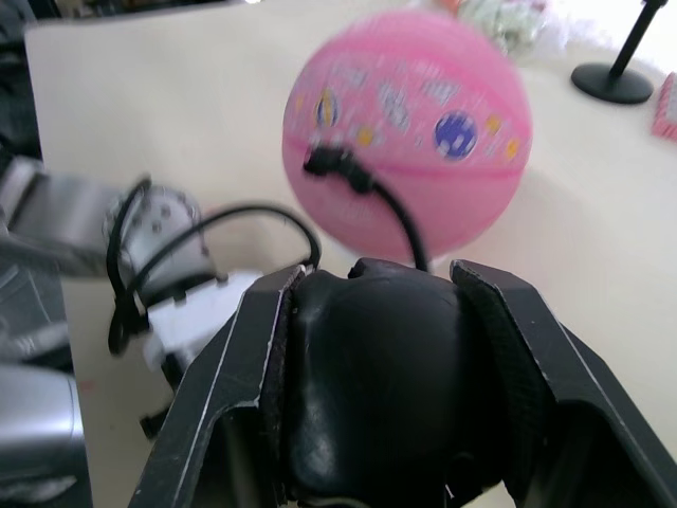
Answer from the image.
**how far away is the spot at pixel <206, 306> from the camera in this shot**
8.8 inches

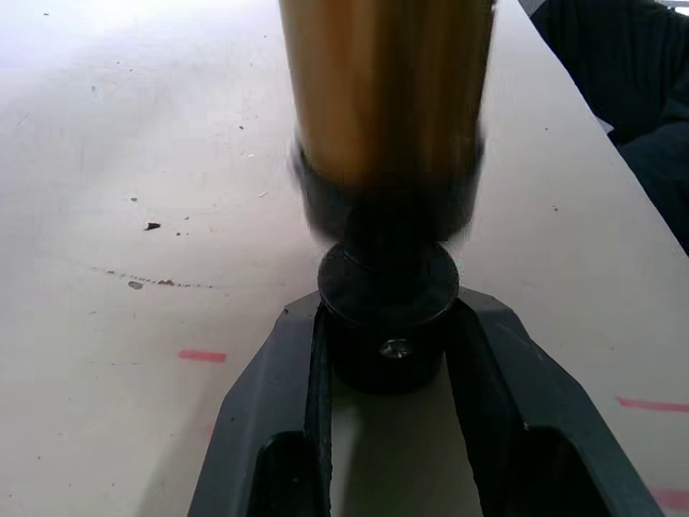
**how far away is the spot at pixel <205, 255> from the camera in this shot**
4.9 inches

